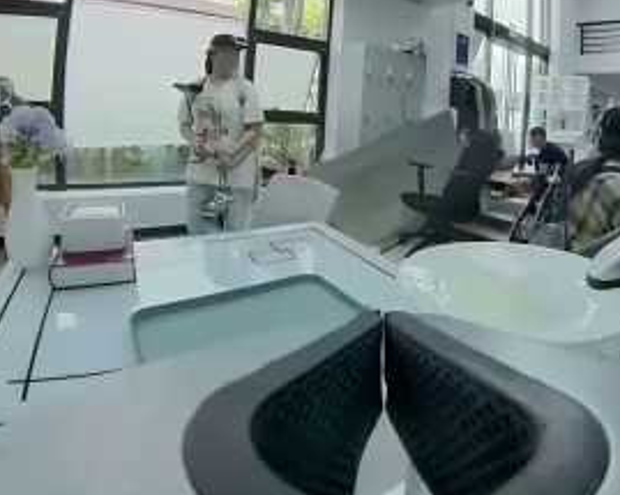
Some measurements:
Looking at the surface at <542, 233> and the surface at <402, 217>, the one further back is the surface at <402, 217>.
Between the surface at <164, 344> and the surface at <425, 226>, the one more in the foreground is the surface at <164, 344>.
Of the two, the surface at <379, 88> and the surface at <591, 3>, the farther is the surface at <591, 3>.
Looking through the camera, the surface at <220, 79> is about 1.87 metres away.
A string stretched from the surface at <164, 344> to the surface at <591, 3> would measure 7.42 metres.
